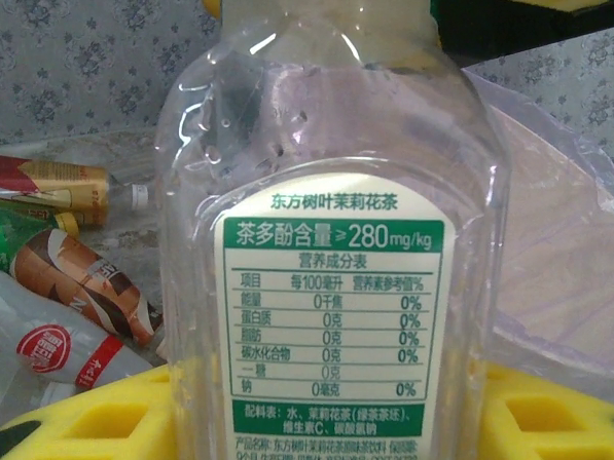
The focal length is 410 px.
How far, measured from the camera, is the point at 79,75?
53.4 cm

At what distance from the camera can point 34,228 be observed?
387 millimetres

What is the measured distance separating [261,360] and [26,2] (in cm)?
55.6

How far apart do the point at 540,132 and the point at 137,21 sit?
1.669 feet

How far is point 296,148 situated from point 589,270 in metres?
0.304

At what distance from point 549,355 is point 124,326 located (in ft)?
1.127

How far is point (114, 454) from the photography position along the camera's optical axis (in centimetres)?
5.7

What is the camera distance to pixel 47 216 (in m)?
0.408

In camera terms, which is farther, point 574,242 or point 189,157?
point 574,242

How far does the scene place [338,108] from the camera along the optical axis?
0.202 feet

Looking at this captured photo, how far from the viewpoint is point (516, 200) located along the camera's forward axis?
32.8cm

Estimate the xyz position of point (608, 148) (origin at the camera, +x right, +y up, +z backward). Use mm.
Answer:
(458, 124, -596)

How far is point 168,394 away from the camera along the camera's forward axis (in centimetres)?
7.2

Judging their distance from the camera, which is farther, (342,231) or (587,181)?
(587,181)

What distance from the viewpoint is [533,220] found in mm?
319

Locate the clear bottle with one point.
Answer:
(321, 239)

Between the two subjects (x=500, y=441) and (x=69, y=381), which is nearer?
(x=500, y=441)

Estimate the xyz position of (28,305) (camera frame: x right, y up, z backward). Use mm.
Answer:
(-224, -61, -326)
